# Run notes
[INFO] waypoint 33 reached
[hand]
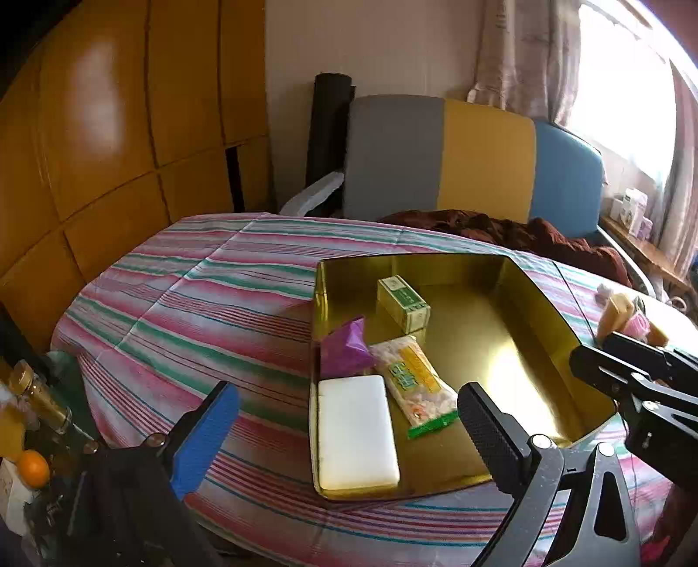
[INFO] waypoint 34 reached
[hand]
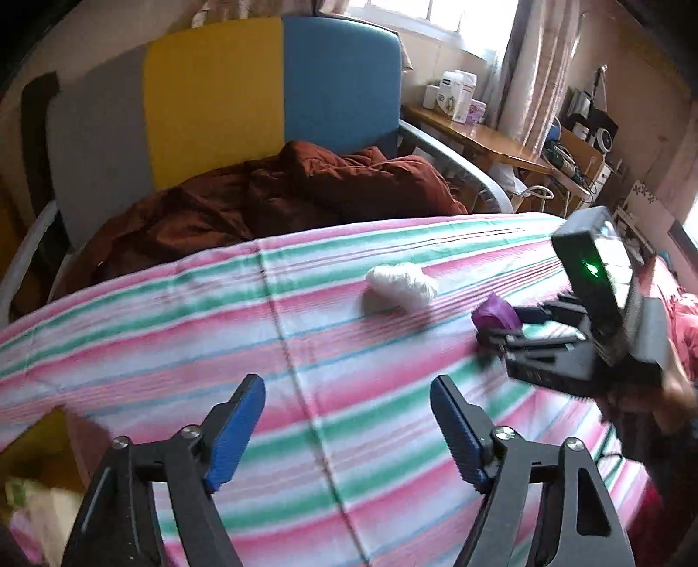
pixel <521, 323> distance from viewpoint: 223mm.
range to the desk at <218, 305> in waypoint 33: 346mm.
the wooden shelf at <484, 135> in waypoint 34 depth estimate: 796mm.
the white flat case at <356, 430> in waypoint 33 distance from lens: 190mm.
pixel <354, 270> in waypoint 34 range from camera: 271mm.
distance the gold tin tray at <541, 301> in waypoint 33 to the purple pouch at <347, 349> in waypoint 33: 247mm.
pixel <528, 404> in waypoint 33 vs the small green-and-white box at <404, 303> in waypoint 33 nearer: Pixel <528, 404> in waypoint 33.
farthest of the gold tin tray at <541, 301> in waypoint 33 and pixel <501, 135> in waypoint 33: Pixel <501, 135> in waypoint 33.
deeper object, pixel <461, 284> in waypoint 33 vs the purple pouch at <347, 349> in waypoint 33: Pixel <461, 284> in waypoint 33.
